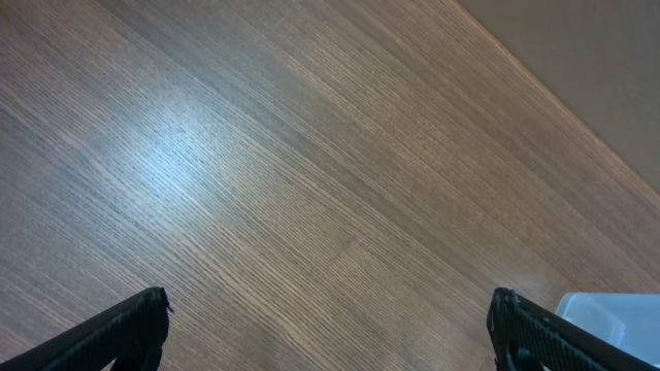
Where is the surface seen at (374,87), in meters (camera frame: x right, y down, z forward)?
(0.043, -0.098, 0.329)

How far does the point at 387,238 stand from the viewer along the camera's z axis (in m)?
0.302

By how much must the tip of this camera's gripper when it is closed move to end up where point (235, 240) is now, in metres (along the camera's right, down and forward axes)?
(-0.076, 0.010, 0.175)

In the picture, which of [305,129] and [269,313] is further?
[305,129]

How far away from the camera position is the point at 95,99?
10.46 inches

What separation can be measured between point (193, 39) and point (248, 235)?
0.589 ft

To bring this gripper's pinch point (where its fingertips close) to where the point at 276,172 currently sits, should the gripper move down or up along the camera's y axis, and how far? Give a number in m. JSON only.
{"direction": "up", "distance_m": 0.046}

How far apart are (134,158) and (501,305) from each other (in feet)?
0.896

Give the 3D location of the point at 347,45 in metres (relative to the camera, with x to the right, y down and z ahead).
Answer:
(0.015, -0.139, 0.330)

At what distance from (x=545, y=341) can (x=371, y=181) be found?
24.1cm

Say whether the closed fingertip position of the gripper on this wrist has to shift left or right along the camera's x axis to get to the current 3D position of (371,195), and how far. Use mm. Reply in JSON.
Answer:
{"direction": "right", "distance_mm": 38}

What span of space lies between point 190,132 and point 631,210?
18.74 inches

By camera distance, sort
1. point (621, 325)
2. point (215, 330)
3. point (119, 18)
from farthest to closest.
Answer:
point (621, 325) > point (119, 18) > point (215, 330)

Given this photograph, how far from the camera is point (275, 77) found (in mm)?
306

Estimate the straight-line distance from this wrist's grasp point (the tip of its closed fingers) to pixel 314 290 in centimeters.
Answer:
19.1

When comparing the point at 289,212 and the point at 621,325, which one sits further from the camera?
the point at 621,325

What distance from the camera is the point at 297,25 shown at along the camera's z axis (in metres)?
0.321

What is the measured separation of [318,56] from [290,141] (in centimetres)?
9.1

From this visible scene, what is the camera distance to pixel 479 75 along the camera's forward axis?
362 mm

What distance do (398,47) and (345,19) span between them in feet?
0.200

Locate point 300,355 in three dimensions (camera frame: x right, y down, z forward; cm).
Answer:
(-2.5, 13.4, 26.6)

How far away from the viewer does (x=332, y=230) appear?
29.1cm

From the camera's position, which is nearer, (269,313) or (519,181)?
(269,313)

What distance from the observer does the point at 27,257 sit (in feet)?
0.772

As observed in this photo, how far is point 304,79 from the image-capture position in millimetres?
312

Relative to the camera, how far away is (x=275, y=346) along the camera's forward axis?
0.263 metres

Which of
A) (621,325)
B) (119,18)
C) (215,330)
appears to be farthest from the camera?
(621,325)
